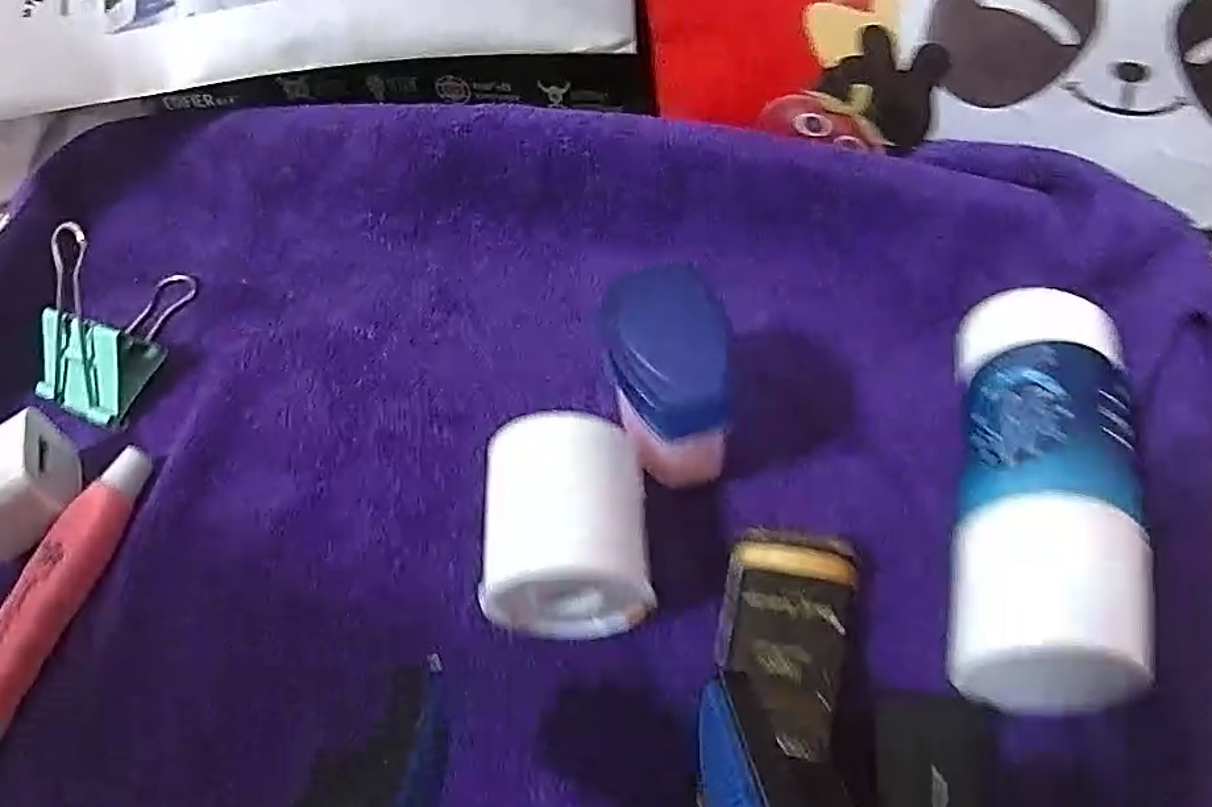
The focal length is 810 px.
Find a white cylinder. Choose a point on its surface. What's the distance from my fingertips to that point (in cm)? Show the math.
Where the fingertips would meet: at (581, 709), depth ~ 12.9 cm
White cylinder: at (560, 474), depth ~ 13.8 cm
Ahead = object depth - fingertip depth = 13.8 - 12.9 = 0.9 cm
Right of the fingertips ~ -0.4 cm
Down from the fingertips ~ -3.9 cm
Total distance = sqrt(ahead**2 + right**2 + down**2) = sqrt(0.9**2 + (-0.4)**2 + (-3.9)**2) = 4.0 cm
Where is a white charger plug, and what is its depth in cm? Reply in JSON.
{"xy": [19, 474], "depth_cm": 16.1}
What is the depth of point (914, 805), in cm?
11.7
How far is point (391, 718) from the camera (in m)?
0.100
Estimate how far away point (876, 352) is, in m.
0.173
